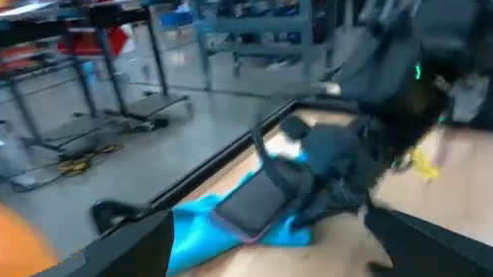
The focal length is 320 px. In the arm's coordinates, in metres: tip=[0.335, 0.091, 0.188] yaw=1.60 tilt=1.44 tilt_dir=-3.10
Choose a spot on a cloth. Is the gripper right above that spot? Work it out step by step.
Cloth: pixel (203, 233)
Spot straight below the gripper: below the image
Offset right in the image: about -0.075 m
Offset up in the image: about 0.202 m
Image right, in the arm's axes = (cos(yaw), sin(yaw)) = (cos(1.60), sin(1.60)) = (-0.029, 1.000)
Image up, in the arm's axes = (-sin(yaw), cos(yaw)) = (-1.000, -0.029)
Move = offset right * image right + offset up * image up = -0.075 * (-0.029, 1.000) + 0.202 * (-1.000, -0.029) = (-0.200, -0.081) m
Goal = tip + move = (0.335, 0.091) + (-0.200, -0.081) = (0.135, 0.010) m
Distance to move = sqrt((-0.200)^2 + (-0.081)^2) = 0.216 m
Lined up (within 0.02 m)? 0.216 >= 0.02, so no
